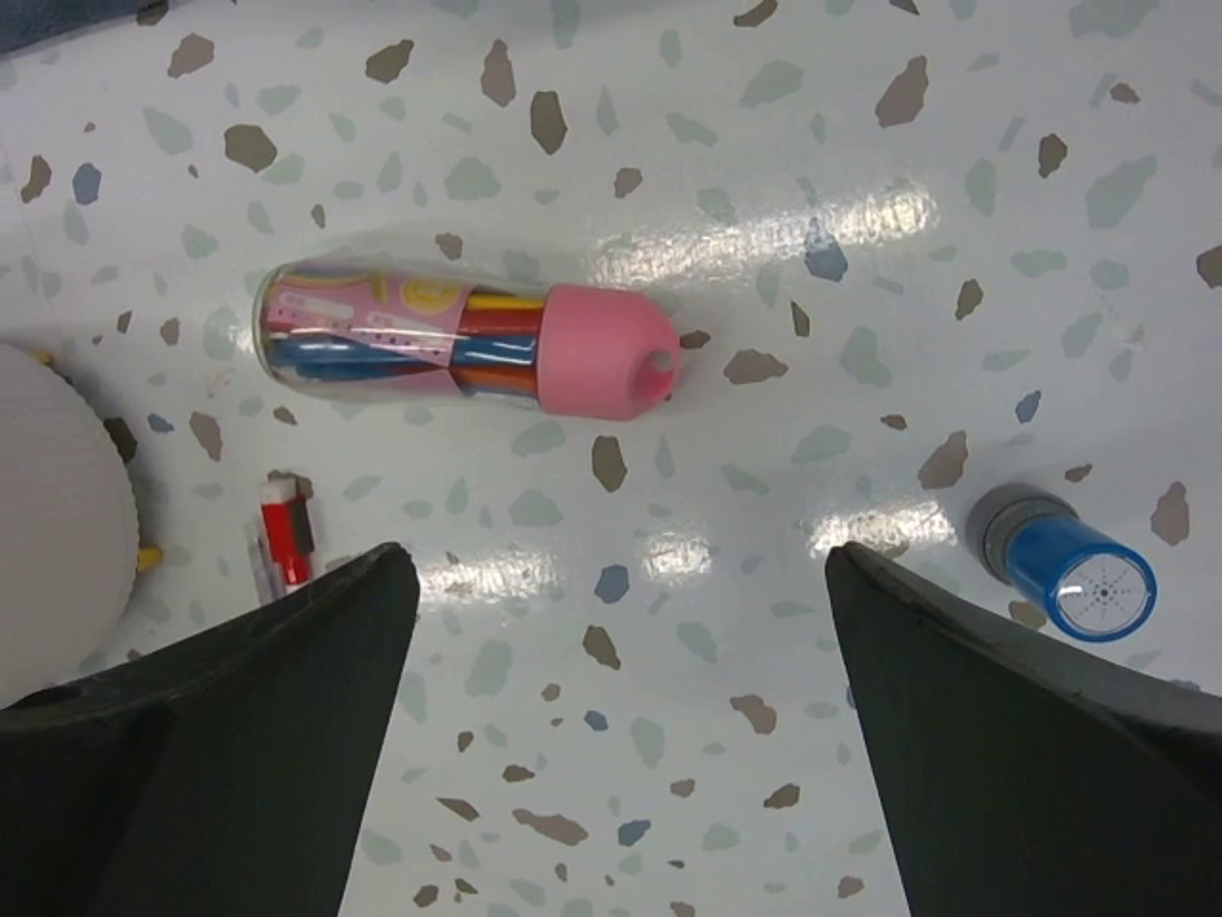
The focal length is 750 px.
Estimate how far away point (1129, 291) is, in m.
0.235
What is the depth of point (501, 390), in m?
0.242
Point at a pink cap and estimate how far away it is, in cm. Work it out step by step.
Pixel: (608, 344)
Edge pixels: (538, 346), (677, 361)
Size in pixels = sqrt((677 - 538)^2 + (361 - 346)^2) = 140 px
Actual size ≈ 4.4 cm
Distance = focal length * actual size / size in pixels = 750 * 4.4 / 140 = 23.6 cm
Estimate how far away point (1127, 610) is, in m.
0.192
